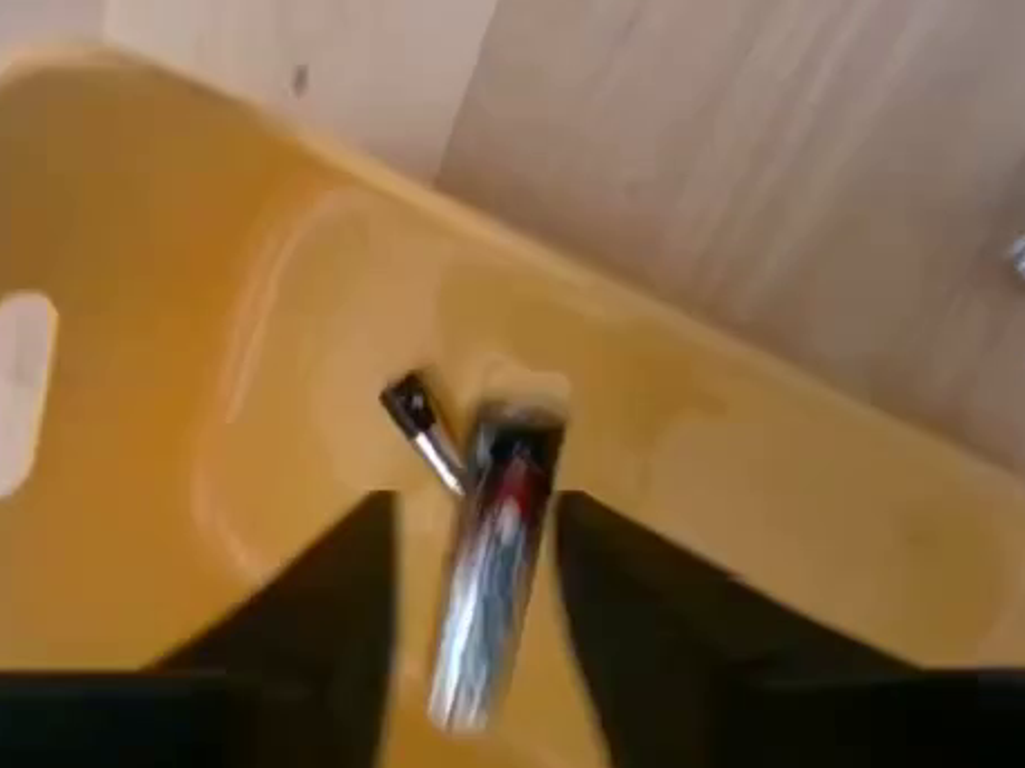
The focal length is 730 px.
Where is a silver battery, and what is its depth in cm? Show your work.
Position in the image: (477, 632)
Edge pixels: (452, 559), (533, 575)
Size in pixels = sqrt((533 - 452)^2 + (575 - 559)^2) = 83 px
Real size ≈ 1.3 cm
Depth = focal length * real size / size in pixels = 730 * 1.3 / 83 = 11.4 cm
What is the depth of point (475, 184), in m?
0.15
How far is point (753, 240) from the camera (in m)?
0.14
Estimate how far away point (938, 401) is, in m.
0.13
